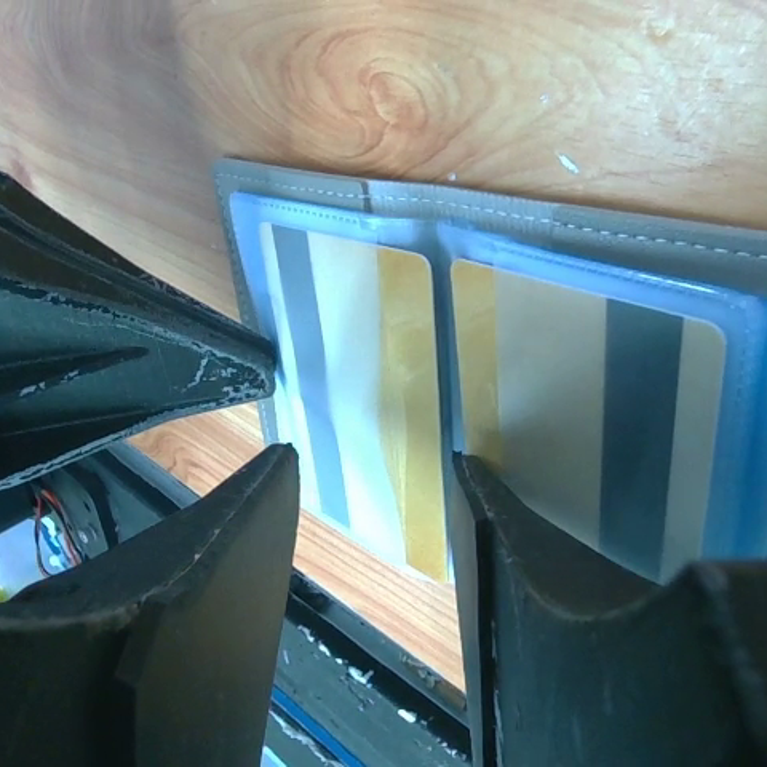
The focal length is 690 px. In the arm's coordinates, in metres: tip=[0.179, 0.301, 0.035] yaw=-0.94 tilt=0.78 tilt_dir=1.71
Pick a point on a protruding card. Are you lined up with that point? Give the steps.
Protruding card: at (360, 385)
Spot straight below the gripper: (406, 439)
Offset right in the image ≈ -0.015 m
Offset up in the image ≈ 0.008 m
Image right, in the arm's axes = (cos(yaw), sin(yaw)) = (cos(-0.94), sin(-0.94)) = (0.590, -0.808)
Image up, in the arm's axes = (-sin(yaw), cos(yaw)) = (0.808, 0.590)
Move = offset right · image right + offset up · image up = -0.015 · (0.590, -0.808) + 0.008 · (0.808, 0.590) = (-0.002, 0.017) m
Target = tip + move = (0.179, 0.301) + (-0.002, 0.017) = (0.177, 0.318) m
Distance to move = √((-0.002)² + 0.017²) = 0.017 m
Lined up (within 0.02 m)? 0.017 < 0.02, so yes
